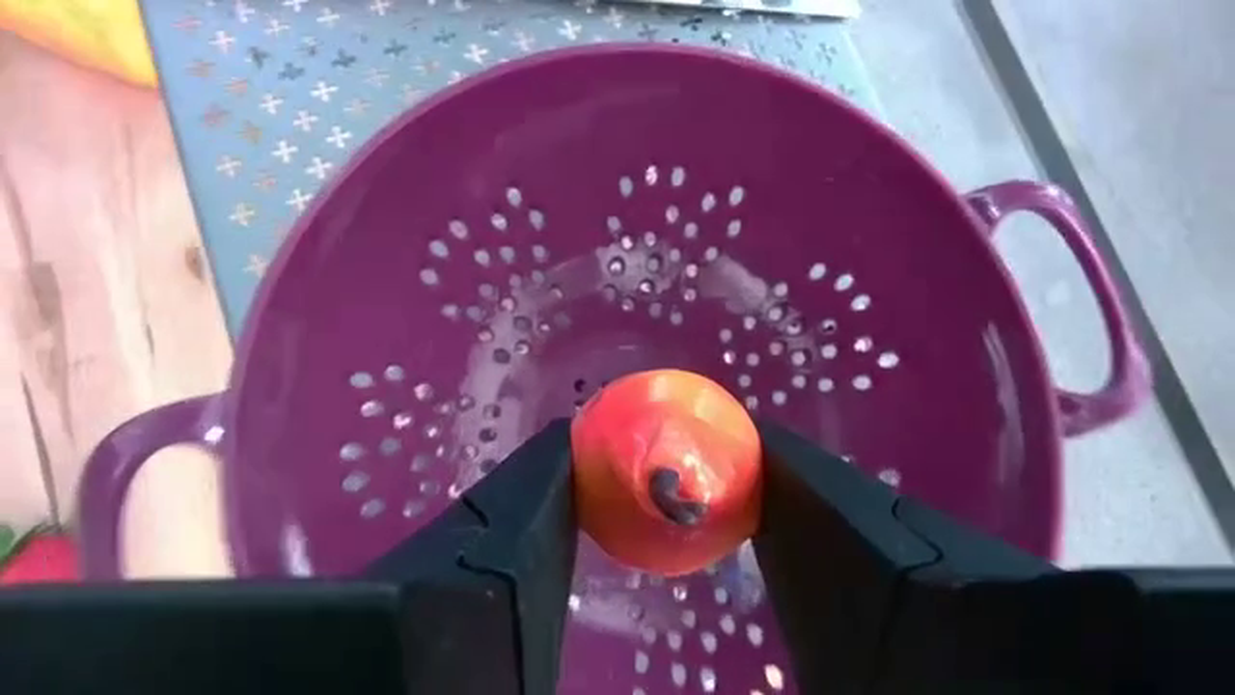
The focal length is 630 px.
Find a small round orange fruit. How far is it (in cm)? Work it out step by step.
Position in the image: (666, 452)
Endpoints: (659, 372), (676, 574)
Apparent size = √((676 - 659)² + (574 - 372)²) = 203 px
Physical size ≈ 3.0 cm
Depth = focal length · physical size / apparent size = 630 · 3.0 / 203 = 9.3 cm
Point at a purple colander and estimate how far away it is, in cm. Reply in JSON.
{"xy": [631, 209], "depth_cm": 15.0}
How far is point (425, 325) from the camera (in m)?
0.137
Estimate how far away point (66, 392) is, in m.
0.289
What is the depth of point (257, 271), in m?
0.178
